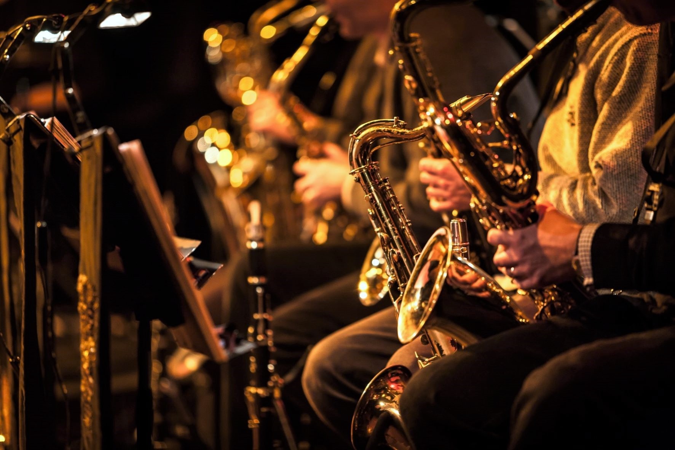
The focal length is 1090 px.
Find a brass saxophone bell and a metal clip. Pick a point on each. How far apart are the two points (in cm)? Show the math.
Brass saxophone bell: at (449, 281), depth ≈ 163.5 cm
Metal clip: at (652, 201), depth ≈ 161.2 cm
Offset in the image plane ≈ 32.0 cm
Depth offset = 163.5 - 161.2 = 2.3 cm
Distance = sqrt(offset in the image plane^2 + depth offset^2) = sqrt(32.0^2 + 2.3^2) = 32.1 cm
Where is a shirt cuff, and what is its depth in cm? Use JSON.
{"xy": [586, 251], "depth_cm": 159.7}
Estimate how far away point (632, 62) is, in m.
1.73
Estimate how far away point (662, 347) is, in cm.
147.5
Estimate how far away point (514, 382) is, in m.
1.53
